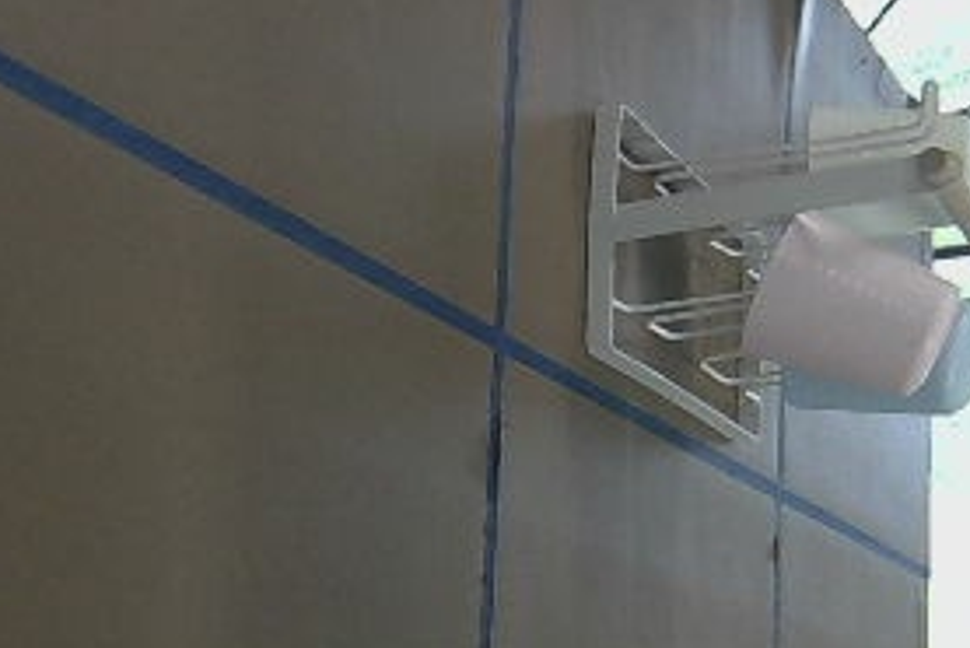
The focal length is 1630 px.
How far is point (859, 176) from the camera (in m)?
0.756
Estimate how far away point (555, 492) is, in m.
0.797
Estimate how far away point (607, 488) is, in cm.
84.9
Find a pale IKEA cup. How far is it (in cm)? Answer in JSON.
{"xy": [849, 313], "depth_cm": 77.1}
